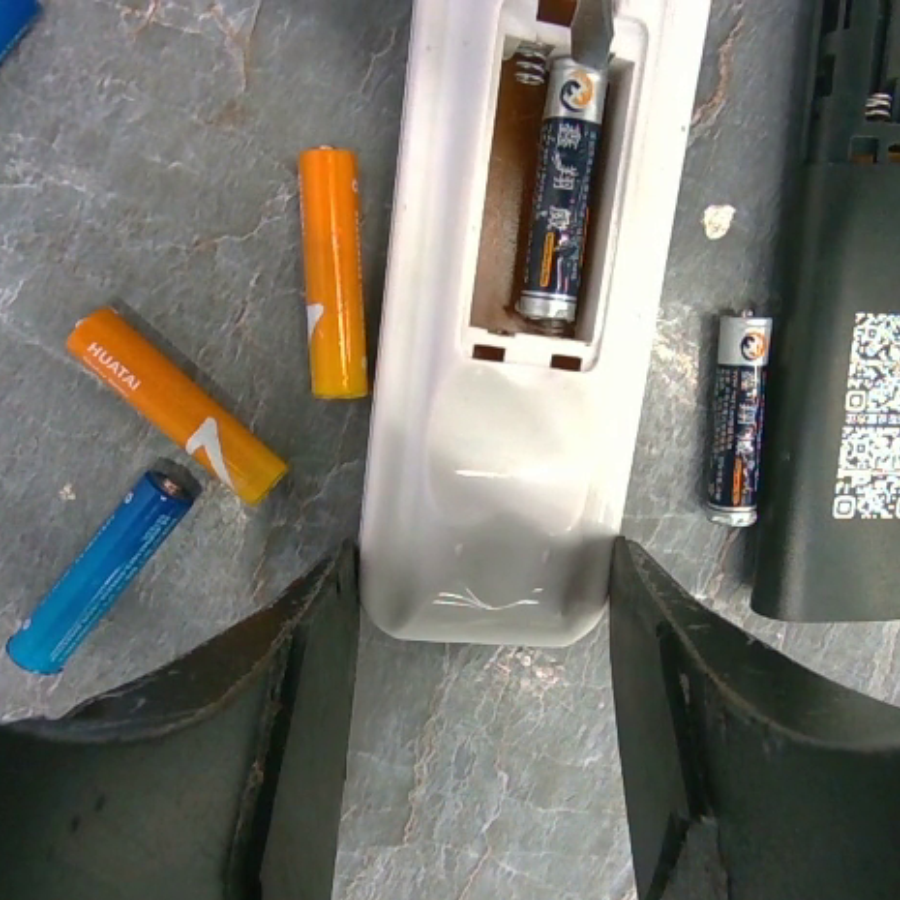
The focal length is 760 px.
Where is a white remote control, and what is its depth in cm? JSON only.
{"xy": [506, 465], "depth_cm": 13.5}
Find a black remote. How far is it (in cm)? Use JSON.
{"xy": [873, 349], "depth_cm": 14.4}
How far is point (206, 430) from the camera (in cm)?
13.5
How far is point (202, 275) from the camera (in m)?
0.14
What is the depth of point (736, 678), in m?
0.08
